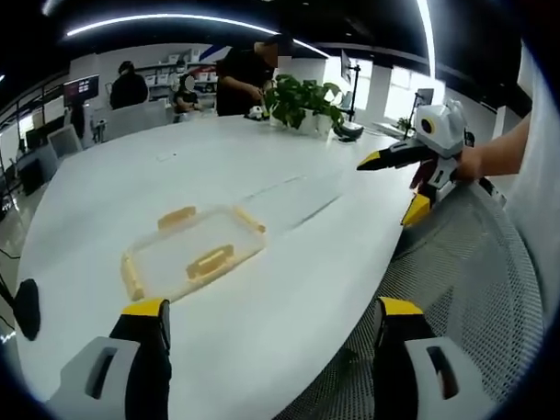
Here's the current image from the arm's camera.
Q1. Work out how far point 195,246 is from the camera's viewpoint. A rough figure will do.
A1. Somewhere near 24 cm.

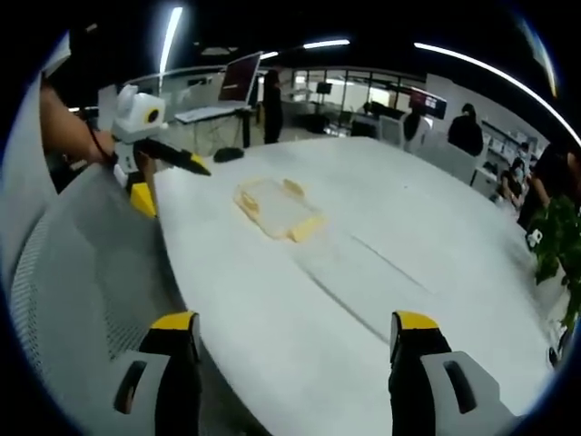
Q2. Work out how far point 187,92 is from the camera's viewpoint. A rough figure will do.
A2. Somewhere near 388 cm.

